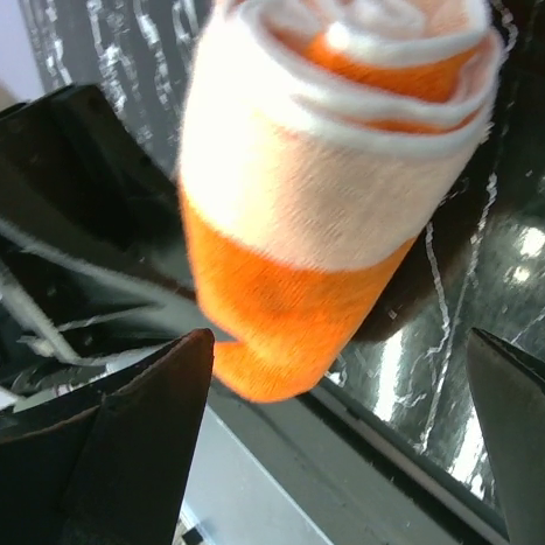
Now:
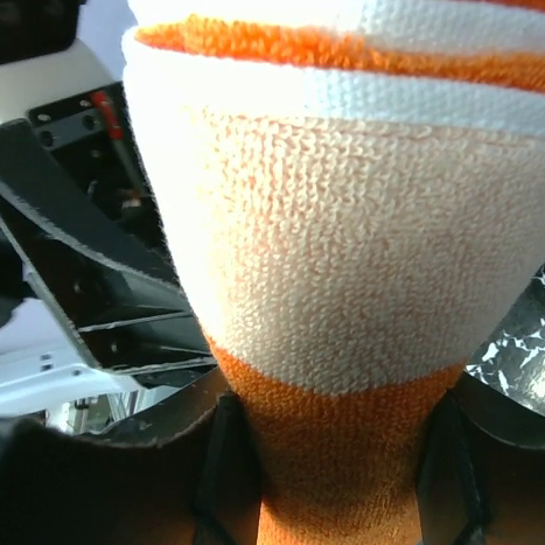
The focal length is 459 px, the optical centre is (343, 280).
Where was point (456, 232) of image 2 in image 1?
moved
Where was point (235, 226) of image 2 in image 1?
moved
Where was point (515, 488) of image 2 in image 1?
on the gripper
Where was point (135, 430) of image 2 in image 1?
on the gripper
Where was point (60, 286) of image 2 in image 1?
moved
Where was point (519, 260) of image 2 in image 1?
moved
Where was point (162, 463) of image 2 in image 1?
on the gripper
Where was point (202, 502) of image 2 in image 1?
on the gripper
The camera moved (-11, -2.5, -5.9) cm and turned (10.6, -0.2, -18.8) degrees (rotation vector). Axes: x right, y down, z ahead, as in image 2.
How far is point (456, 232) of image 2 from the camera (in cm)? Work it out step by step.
Same point in image 1: it moved, so can't triangulate
Depth by eye: about 7.2 cm
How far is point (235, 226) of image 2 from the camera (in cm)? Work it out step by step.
Same point in image 1: it moved, so can't triangulate
Depth by eye: about 7.3 cm
